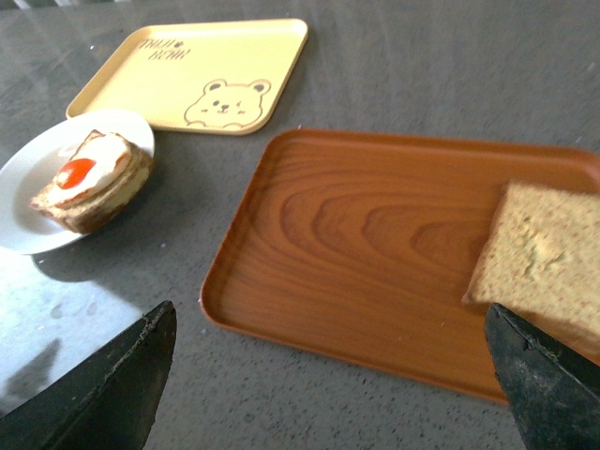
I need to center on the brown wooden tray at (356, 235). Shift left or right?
The answer is right.

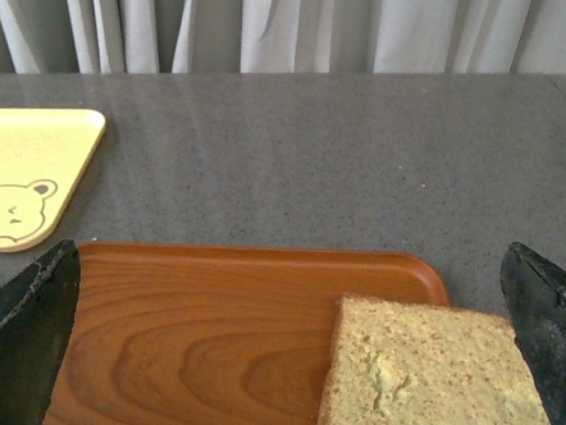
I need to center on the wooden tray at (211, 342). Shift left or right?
The answer is left.

